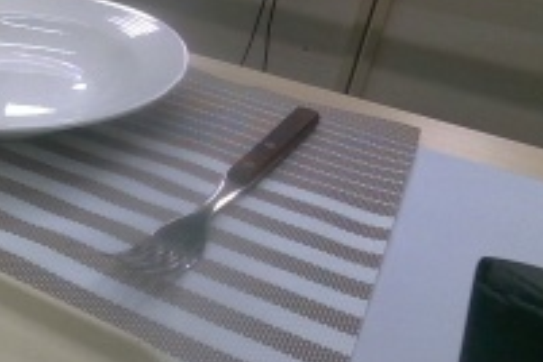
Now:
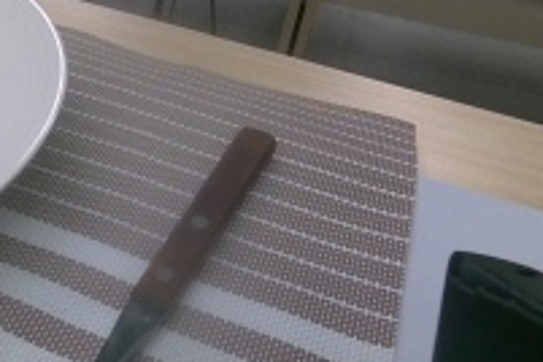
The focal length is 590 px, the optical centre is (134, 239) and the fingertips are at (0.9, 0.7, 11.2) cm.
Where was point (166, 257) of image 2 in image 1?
[250, 157]
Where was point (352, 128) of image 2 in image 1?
[374, 124]
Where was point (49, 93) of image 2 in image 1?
[174, 72]
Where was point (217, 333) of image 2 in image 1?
[280, 200]
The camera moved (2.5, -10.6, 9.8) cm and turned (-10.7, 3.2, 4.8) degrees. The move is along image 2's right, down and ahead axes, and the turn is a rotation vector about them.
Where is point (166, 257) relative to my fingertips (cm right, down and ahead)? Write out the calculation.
In image 1: (250, 157)
Lens distortion: small
Without the rotation = (250, 157) rotated by (10.7, -3.2, -4.8) degrees = (208, 33)
Disparity in y = 33 − 257 = -224 px
Pixels from centre = 33 − 239 = -206 px
Depth = (focal length × move down − pixels from centre × move ahead) / disparity = (590 × (-10.6) − (-206) × 9.8) / (-224) = (-6254 − (-2018.8)) / (-224) = -4235.2 / (-224) = 18.9 cm
Right of the camera = (x − centre x) × depth / focal length = (166 − 134) × 18.9 / 590 = 1.0 cm
Down from the camera = (y − centre y) × depth / focal length = (257 − 239) × 18.9 / 590 = 0.6 cm
From the fingertips = (right, down, depth) − fingertips = (1.0, 0.6, 18.9) − (0.9, 0.7, 11.2) = (0.1, -0.1, 7.7) cm
Between the fingers? no
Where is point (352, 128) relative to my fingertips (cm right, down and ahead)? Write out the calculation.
In image 1: (374, 124)
Lens distortion: small
Without the rotation = (374, 124) rotated by (10.7, -3.2, -4.8) degrees = (334, -12)
Disparity in y = -12 − 128 = -140 px
Pixels from centre = -12 − 239 = -251 px
Depth = (focal length × move down − pixels from centre × move ahead) / disparity = (590 × (-10.6) − (-251) × 9.8) / (-140) = (-6254 − (-2459.8)) / (-140) = -3794.2 / (-140) = 27.1 cm
Right of the camera = (x − centre x) × depth / focal length = (352 − 134) × 27.1 / 590 = 10.0 cm
Down from the camera = (y − centre y) × depth / focal length = (128 − 239) × 27.1 / 590 = -5.1 cm
From the fingertips = (right, down, depth) − fingertips = (10.0, -5.1, 27.1) − (0.9, 0.7, 11.2) = (9.1, -5.8, 15.9) cm
Between the fingers? no
